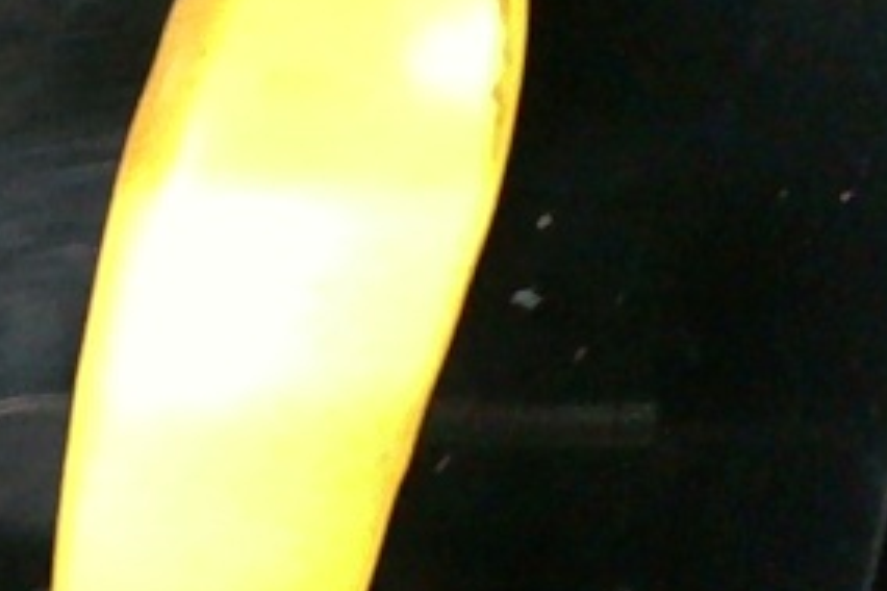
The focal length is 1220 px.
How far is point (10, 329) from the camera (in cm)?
16.7
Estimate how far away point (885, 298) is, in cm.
17.5
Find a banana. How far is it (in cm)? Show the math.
Location: (320, 139)
Endpoints: (92, 304), (430, 396)
Size in pixels = √((430 - 92)² + (396 - 304)²) = 350 px
Real size ≈ 3.3 cm
Depth = focal length × real size / size in pixels = 1220 × 3.3 / 350 = 11.5 cm
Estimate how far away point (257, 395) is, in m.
0.112
